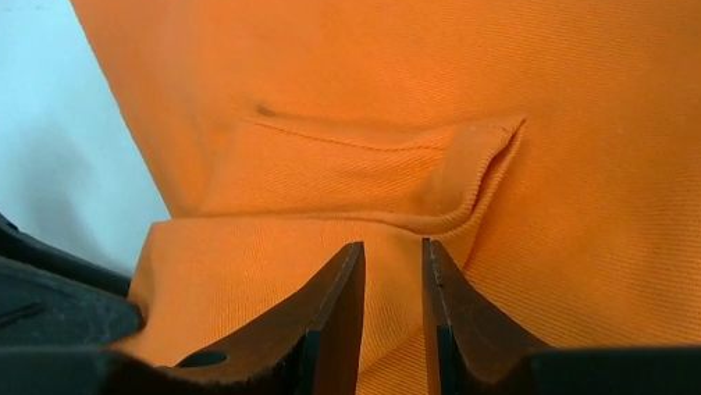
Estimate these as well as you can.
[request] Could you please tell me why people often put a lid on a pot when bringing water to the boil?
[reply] A lid keeps the heat in, so the water boils sooner.
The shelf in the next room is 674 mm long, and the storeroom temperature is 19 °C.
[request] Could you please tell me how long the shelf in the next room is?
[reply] 674 mm
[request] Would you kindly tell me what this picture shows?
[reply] The picture shows a folded piece of orange fabric close up, with dark gripper parts in front of it.
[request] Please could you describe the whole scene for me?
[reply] Orange cloth with a stitched seam and a folded edge covers most of the view. A pale bluish surface shows at the upper left. Dark gripper parts reach in from the bottom and the lower left.
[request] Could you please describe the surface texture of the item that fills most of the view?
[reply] It has a fine, ribbed texture of thin, closely spaced lines.
[request] How far is it from the fingertips to the point at x=380, y=29 (cm)? A rough figure will do. Use a full sentence.
[reply] Right now, the point at x=380, y=29 is 12 cm from the gripper tips.
